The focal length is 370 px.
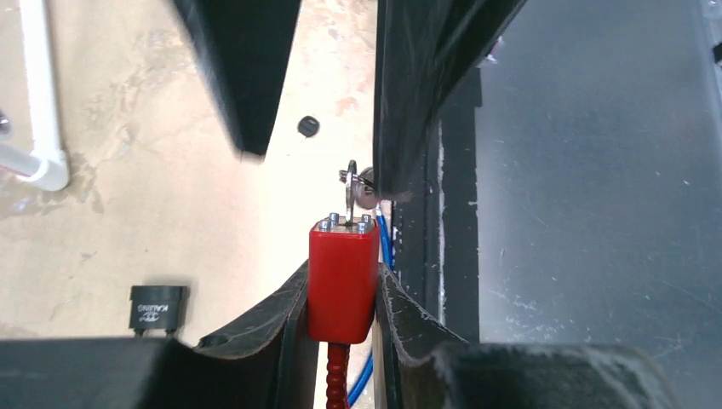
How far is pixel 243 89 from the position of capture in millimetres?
112

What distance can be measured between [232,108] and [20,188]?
1.723 ft

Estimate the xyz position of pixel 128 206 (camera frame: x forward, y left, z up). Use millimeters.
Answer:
(459, 301, 1)

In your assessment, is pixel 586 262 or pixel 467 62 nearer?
pixel 467 62

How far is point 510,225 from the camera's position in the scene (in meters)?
0.48

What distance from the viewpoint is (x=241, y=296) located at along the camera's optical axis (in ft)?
1.45

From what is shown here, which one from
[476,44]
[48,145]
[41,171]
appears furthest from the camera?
[48,145]

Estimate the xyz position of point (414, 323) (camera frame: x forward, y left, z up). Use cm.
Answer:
(8.3, -1.1, -2.6)

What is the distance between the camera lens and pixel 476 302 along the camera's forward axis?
0.45 meters

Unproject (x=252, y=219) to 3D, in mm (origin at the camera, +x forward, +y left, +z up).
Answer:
(467, 146, -15)

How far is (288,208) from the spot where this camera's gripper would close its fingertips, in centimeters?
34.0

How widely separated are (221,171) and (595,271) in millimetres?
508

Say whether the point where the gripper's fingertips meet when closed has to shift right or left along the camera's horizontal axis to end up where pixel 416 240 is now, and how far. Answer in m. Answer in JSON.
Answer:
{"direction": "right", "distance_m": 0.072}

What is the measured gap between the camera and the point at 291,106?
512 millimetres

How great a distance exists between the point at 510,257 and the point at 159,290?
42.6 centimetres

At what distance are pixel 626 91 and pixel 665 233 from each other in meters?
0.22

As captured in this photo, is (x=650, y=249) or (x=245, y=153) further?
(x=650, y=249)

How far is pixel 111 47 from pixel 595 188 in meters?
0.71

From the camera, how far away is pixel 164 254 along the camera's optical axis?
17.61 inches

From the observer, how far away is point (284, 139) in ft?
1.64

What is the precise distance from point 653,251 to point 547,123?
22.3 centimetres

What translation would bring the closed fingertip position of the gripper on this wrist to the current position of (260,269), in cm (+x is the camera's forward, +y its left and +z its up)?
(30.3, 12.3, -5.2)

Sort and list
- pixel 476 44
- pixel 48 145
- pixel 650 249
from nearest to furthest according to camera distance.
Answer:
pixel 476 44
pixel 48 145
pixel 650 249

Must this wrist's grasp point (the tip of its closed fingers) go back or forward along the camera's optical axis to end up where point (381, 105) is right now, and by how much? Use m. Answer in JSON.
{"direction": "back", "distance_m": 0.060}

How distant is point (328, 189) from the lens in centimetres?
48.5

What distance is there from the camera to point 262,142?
0.13 metres

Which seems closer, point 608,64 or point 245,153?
point 245,153
